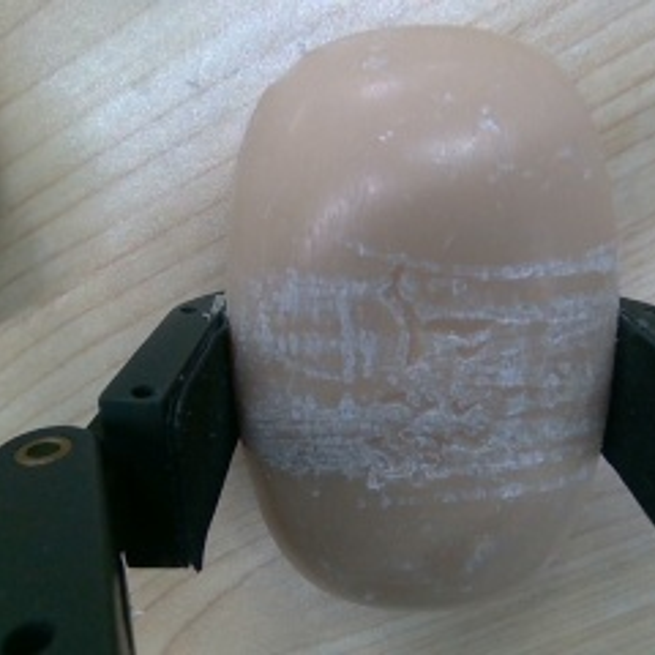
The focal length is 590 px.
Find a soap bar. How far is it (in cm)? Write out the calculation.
Location: (421, 309)
Edges: (230, 316), (615, 316)
Apparent size = 615 − 230 = 385 px
Physical size ≈ 4.9 cm
Distance from the camera = focal length × physical size / apparent size = 590 × 4.9 / 385 = 7.5 cm
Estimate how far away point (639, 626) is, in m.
0.121
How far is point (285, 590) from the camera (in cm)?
12.1
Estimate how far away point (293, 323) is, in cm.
7.1
